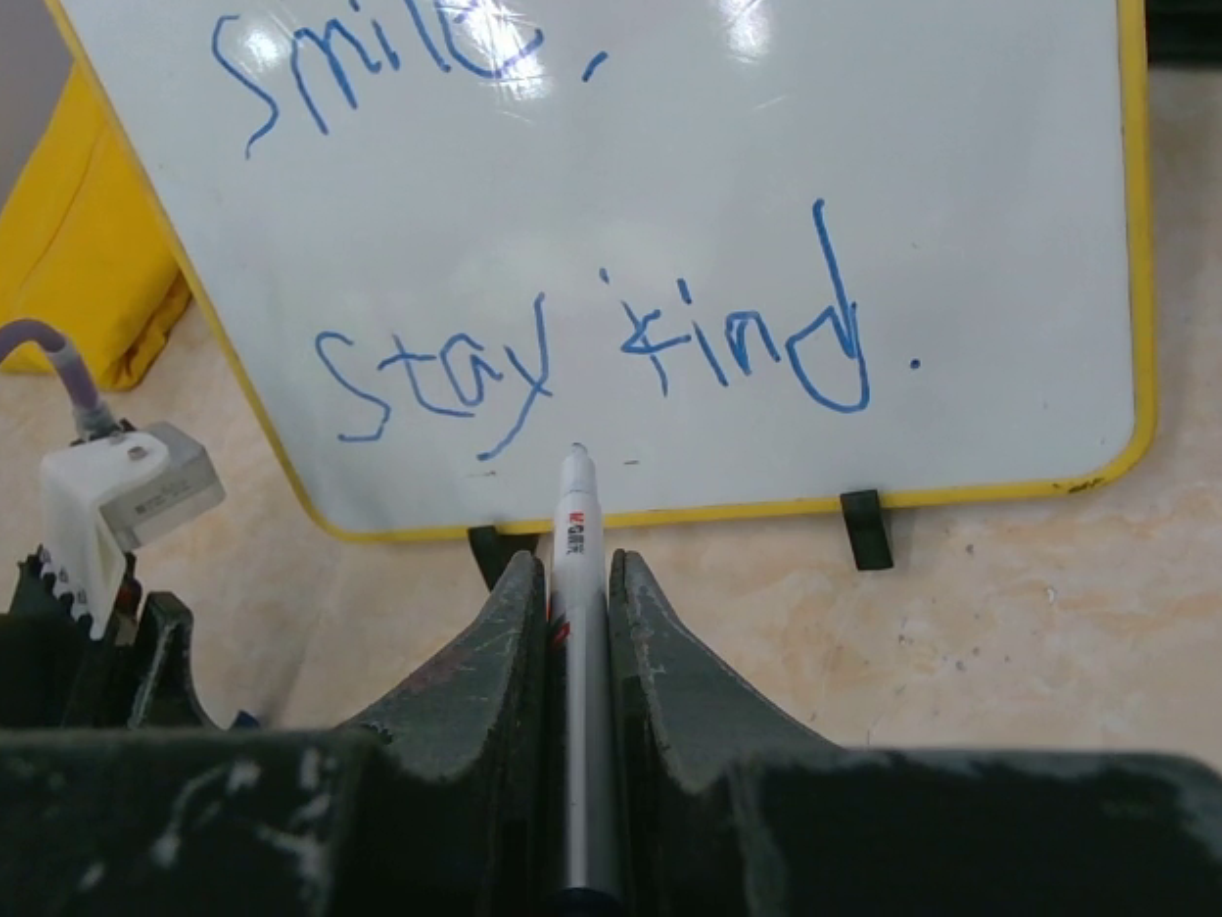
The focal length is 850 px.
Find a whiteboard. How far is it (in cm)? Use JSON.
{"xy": [993, 153], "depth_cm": 23.6}
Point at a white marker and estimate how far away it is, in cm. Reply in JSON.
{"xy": [574, 516], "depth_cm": 16.1}
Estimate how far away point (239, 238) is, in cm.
33.8
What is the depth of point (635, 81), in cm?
25.9
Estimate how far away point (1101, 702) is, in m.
0.27
